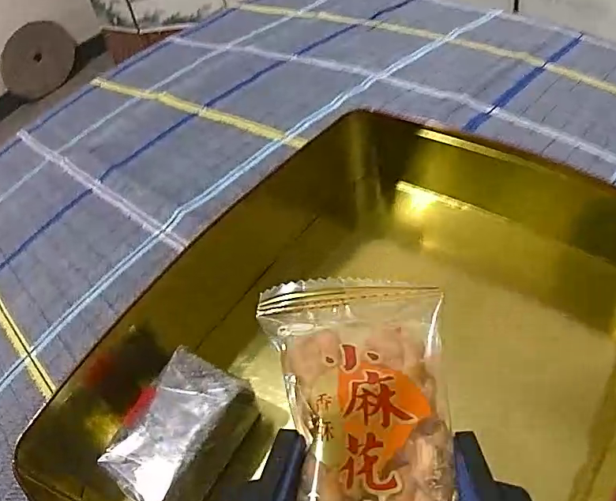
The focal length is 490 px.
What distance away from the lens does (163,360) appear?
0.644 feet

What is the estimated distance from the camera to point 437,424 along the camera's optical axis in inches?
4.08

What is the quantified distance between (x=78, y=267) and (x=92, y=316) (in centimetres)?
4.9

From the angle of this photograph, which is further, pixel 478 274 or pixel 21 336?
pixel 21 336

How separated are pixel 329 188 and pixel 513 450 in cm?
15.9

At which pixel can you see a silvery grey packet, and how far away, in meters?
[178, 438], 0.159 meters

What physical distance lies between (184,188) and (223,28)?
1.102 ft

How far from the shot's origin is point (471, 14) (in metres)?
0.479

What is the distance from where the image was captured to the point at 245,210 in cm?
21.3

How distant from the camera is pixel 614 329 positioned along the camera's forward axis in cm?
18.5

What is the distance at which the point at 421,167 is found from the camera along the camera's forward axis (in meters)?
0.253

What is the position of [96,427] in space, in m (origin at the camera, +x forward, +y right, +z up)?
(0.173, -0.087, -0.068)

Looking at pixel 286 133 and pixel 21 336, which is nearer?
pixel 21 336

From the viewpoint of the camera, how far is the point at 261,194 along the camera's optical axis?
21.8cm

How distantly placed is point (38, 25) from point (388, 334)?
3.011 m

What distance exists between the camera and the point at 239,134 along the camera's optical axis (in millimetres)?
351

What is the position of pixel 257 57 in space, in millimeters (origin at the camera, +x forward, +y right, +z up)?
(459, -54, 194)

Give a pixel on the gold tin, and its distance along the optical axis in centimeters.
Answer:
(542, 212), 21.8 centimeters

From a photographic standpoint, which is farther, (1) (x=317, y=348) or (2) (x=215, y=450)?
(2) (x=215, y=450)
